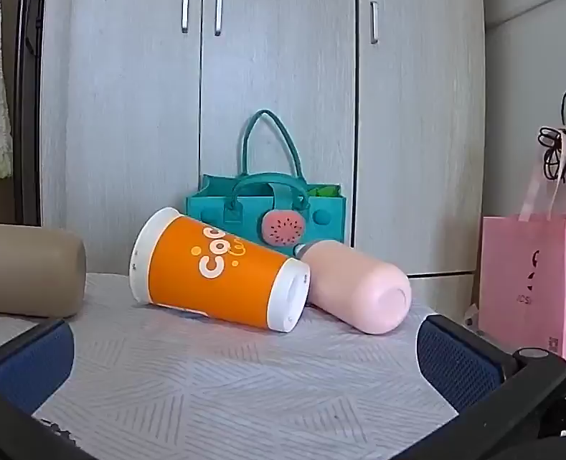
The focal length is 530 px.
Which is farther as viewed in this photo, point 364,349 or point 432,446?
point 364,349

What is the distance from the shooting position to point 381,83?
1.180 metres

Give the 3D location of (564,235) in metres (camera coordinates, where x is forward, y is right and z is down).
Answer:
(0.827, 0.483, 0.015)

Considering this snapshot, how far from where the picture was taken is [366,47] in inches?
45.64

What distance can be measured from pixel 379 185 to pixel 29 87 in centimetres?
91.5

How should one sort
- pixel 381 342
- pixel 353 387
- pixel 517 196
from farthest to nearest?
pixel 517 196 > pixel 381 342 > pixel 353 387

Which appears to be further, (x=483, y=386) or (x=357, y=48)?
(x=357, y=48)

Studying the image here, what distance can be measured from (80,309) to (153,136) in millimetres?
724

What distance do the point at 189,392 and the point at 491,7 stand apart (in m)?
1.269

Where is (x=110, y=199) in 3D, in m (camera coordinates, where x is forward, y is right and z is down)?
(1.109, -0.370, -0.063)

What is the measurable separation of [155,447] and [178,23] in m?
1.003

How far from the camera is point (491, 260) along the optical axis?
108.2 cm

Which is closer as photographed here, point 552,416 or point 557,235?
point 552,416

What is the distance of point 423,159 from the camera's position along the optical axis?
123.3 centimetres

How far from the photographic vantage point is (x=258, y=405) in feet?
1.005

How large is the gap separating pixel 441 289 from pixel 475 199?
0.239m

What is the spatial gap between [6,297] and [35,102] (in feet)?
2.804

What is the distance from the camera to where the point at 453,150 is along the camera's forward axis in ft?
4.089

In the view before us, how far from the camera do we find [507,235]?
1031mm

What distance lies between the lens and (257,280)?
41.2cm

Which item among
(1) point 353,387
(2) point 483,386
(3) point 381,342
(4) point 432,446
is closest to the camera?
(4) point 432,446

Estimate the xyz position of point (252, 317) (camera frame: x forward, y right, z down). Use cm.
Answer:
(41.6, -2.3, 6.9)

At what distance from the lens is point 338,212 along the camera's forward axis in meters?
0.995
